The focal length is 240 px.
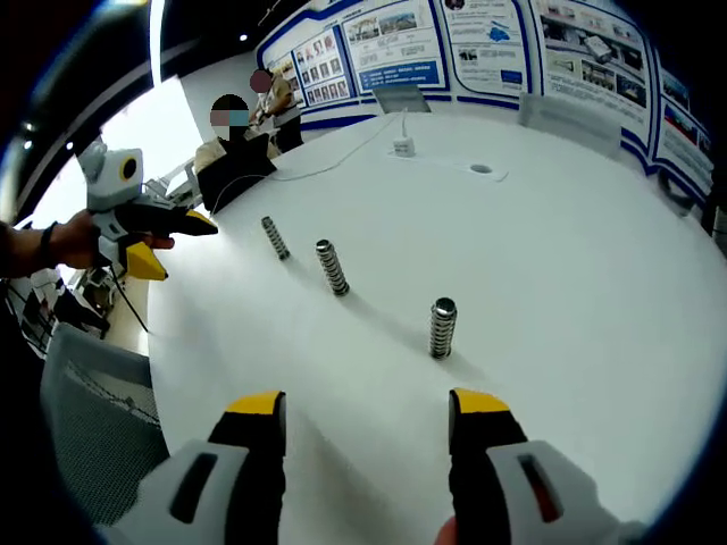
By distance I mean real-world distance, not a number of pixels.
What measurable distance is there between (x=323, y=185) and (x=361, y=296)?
0.967ft

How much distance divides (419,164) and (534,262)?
0.30m

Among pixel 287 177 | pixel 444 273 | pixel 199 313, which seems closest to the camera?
pixel 444 273

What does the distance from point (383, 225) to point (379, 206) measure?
5.1cm

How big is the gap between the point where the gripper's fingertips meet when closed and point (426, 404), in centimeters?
4.6

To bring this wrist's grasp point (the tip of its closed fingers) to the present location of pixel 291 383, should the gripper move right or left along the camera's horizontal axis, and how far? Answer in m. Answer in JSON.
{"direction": "left", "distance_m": 0.066}

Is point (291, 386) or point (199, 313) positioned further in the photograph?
point (199, 313)

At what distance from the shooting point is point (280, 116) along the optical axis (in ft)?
6.00

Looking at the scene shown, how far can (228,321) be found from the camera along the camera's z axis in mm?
232

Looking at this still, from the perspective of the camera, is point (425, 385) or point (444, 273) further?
point (444, 273)

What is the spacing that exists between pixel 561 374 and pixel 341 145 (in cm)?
72.0

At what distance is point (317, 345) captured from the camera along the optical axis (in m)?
0.19

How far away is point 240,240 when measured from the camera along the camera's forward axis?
0.36 meters

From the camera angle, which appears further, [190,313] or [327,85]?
[327,85]

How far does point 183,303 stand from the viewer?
27.6cm

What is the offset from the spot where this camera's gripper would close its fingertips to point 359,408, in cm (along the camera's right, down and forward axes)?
(-1.0, 2.7, 2.5)

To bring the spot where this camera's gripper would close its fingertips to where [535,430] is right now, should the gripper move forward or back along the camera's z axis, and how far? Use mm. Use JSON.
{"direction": "back", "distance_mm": 18}

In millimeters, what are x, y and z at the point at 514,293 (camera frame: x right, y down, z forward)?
(131, 11, 187)

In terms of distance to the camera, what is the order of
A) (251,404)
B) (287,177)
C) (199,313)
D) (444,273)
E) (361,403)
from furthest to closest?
(287,177), (199,313), (444,273), (361,403), (251,404)

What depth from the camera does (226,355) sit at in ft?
0.66

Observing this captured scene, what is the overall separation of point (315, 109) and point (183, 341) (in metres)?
3.69

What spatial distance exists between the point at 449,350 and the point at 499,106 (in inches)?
85.79

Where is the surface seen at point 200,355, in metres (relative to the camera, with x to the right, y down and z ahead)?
(-0.183, 0.082, 0.205)

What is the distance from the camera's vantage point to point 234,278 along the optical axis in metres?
0.28

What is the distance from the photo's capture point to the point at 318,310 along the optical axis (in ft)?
0.72

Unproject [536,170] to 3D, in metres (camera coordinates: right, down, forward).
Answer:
(0.328, -0.215, 0.343)

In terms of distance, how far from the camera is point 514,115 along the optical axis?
132.9cm
